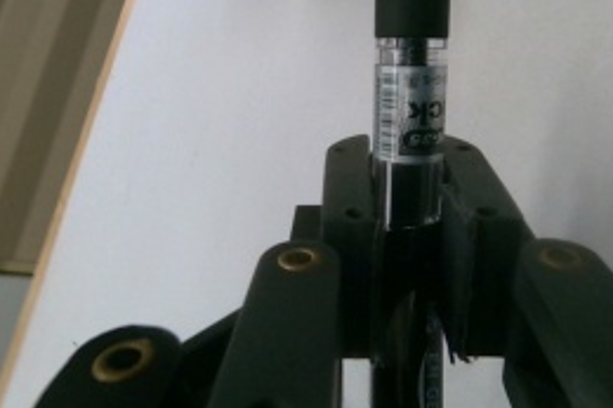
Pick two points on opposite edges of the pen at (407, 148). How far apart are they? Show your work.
Physical size ≈ 1.1 cm
Edge pixels: (371, 147), (439, 149)
Apparent size = sqrt((439 - 371)^2 + (149 - 147)^2) = 68 px
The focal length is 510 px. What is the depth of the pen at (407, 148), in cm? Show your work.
Depth = focal length * physical size / apparent size = 510 * 1.1 / 68 = 8.2 cm
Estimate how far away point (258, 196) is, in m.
0.227
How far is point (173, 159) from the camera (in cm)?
29.4
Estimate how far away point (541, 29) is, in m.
0.151
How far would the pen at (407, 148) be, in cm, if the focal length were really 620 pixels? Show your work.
Depth = focal length * physical size / apparent size = 620 * 1.1 / 68 = 10.0 cm
